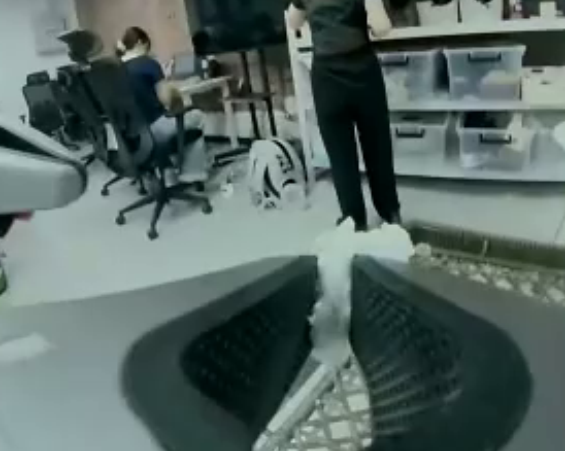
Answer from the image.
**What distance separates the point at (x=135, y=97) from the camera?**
1.62 metres.

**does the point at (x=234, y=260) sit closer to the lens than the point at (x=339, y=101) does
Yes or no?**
No.

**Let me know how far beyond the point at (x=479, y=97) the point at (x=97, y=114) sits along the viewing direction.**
0.39 metres.

